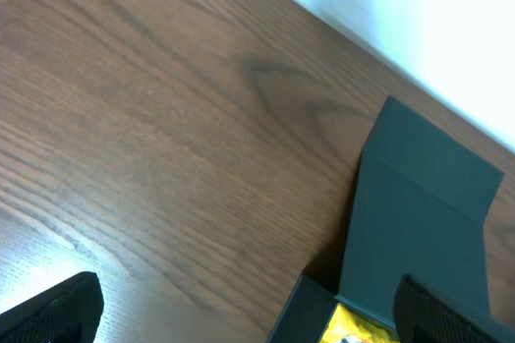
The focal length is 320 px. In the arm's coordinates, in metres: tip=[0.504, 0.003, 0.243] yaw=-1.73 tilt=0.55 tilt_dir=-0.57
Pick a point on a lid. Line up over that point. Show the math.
Lid: pixel (427, 186)
Where the gripper would land: (186, 218)
Error right in the image ≈ 0.295 m
Error up in the image ≈ 0.036 m
Image right, in the arm's axes = (cos(yaw), sin(yaw)) = (cos(-1.73), sin(-1.73)) = (-0.159, -0.987)
Image up, in the arm's axes = (-sin(yaw), cos(yaw)) = (0.987, -0.159)
Move = error right × image right + error up × image up = 0.295 × (-0.159, -0.987) + 0.036 × (0.987, -0.159) = (-0.011, -0.297) m
New position = tip + move = (0.504, 0.003) + (-0.011, -0.297) = (0.493, -0.294) m
Length of the move = √((-0.011)² + (-0.297)²) = 0.297 m
Lined up already (within 0.02 m)? 0.297 ≥ 0.02, so no
